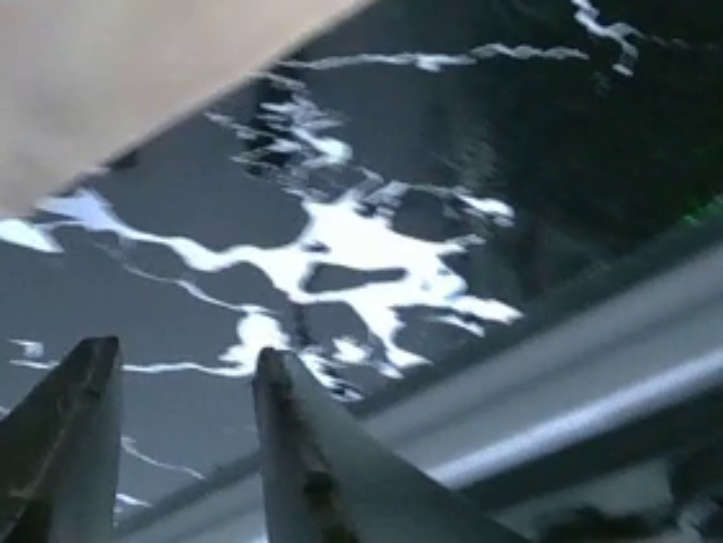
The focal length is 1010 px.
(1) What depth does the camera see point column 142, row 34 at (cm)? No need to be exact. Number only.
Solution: 12
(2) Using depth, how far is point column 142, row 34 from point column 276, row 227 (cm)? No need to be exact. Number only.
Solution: 5
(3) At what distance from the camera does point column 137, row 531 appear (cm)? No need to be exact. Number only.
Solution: 28
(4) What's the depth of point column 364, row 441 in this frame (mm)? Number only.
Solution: 104
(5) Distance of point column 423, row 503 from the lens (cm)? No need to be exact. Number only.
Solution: 9
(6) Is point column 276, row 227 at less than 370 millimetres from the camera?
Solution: Yes.
